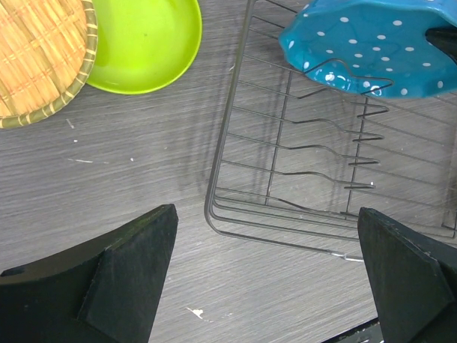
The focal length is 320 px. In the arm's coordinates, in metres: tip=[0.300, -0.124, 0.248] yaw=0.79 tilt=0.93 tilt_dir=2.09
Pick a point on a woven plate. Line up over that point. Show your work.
Woven plate: pixel (25, 31)
Spot straight below the gripper: (199, 190)
Offset right in the image ≈ -0.159 m
Offset up in the image ≈ 0.146 m
Image right, in the arm's axes = (cos(yaw), sin(yaw)) = (cos(0.79), sin(0.79)) = (0.704, 0.710)
Image up, in the arm's axes = (-sin(yaw), cos(yaw)) = (-0.710, 0.704)
Move = offset right × image right + offset up × image up = -0.159 × (0.704, 0.710) + 0.146 × (-0.710, 0.704) = (-0.216, -0.010) m
New position = tip + move = (0.300, -0.124) + (-0.216, -0.010) = (0.084, -0.134) m
Distance to move = √((-0.216)² + (-0.010)²) = 0.216 m
Lined up before moving (within 0.02 m)? 0.216 ≥ 0.02, so no
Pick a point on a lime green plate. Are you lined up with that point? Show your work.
Lime green plate: pixel (149, 20)
Spot straight below the gripper: (199, 190)
Offset right in the image ≈ -0.054 m
Offset up in the image ≈ 0.180 m
Image right, in the arm's axes = (cos(yaw), sin(yaw)) = (cos(0.79), sin(0.79)) = (0.704, 0.710)
Image up, in the arm's axes = (-sin(yaw), cos(yaw)) = (-0.710, 0.704)
Move = offset right × image right + offset up × image up = -0.054 × (0.704, 0.710) + 0.180 × (-0.710, 0.704) = (-0.166, 0.088) m
New position = tip + move = (0.300, -0.124) + (-0.166, 0.088) = (0.134, -0.036) m
Distance to move = √((-0.166)² + 0.088²) = 0.188 m
Lined up (within 0.02 m)? 0.188 ≥ 0.02, so no
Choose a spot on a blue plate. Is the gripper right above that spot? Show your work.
Blue plate: pixel (352, 41)
Spot straight below the gripper: (199, 190)
Offset right in the image ≈ 0.124 m
Offset up in the image ≈ 0.142 m
Image right, in the arm's axes = (cos(yaw), sin(yaw)) = (cos(0.79), sin(0.79)) = (0.704, 0.710)
Image up, in the arm's axes = (-sin(yaw), cos(yaw)) = (-0.710, 0.704)
Move = offset right × image right + offset up × image up = 0.124 × (0.704, 0.710) + 0.142 × (-0.710, 0.704) = (-0.014, 0.188) m
New position = tip + move = (0.300, -0.124) + (-0.014, 0.188) = (0.286, 0.064) m
Distance to move = √((-0.014)² + 0.188²) = 0.189 m
Lined up (within 0.02 m)? 0.189 ≥ 0.02, so no
